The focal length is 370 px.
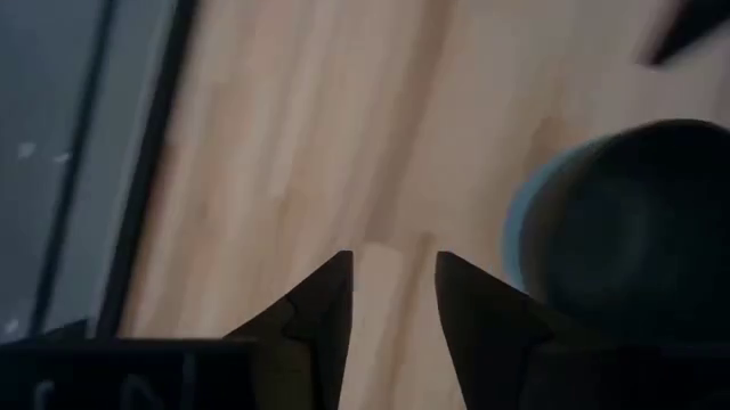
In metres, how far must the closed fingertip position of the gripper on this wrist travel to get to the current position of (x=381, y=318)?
0.285

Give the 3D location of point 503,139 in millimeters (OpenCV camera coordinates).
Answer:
(133, -67, 360)

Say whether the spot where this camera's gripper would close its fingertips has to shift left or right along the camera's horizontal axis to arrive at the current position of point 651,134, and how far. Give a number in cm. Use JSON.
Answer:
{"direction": "right", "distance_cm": 14.5}

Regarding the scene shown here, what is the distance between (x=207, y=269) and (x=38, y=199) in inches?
54.25

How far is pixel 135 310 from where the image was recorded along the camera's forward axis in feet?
1.383

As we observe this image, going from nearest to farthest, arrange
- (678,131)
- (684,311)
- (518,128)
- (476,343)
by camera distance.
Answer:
(476,343) < (678,131) < (684,311) < (518,128)

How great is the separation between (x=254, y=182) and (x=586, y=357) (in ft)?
1.282

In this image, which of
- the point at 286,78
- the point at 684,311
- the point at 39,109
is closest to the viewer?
the point at 684,311

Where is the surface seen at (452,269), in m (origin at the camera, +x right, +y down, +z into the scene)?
(0.021, 0.015, 0.092)

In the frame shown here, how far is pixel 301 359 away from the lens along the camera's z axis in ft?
0.175

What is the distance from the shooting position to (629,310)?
0.796 feet

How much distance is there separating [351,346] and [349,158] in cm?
19.6

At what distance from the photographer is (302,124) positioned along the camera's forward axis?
395mm

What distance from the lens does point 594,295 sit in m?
0.249

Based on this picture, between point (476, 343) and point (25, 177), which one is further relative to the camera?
point (25, 177)

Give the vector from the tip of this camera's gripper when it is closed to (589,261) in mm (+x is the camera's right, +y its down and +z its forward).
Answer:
(141, 17, 140)

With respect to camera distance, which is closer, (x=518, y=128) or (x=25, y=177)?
(x=518, y=128)

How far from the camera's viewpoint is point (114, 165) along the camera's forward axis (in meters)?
1.173

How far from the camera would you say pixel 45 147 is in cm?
132.5

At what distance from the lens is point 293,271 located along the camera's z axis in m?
0.394

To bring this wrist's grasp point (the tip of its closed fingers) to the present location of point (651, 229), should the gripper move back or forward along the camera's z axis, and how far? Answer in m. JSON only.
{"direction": "forward", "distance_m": 0.128}

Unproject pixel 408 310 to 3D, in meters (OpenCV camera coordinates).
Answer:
(0.042, 0.103, 0.374)

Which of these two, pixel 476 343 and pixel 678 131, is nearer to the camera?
pixel 476 343

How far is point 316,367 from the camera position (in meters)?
0.060

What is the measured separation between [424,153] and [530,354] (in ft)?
1.069

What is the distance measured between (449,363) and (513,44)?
1.056ft

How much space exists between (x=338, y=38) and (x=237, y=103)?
131 mm
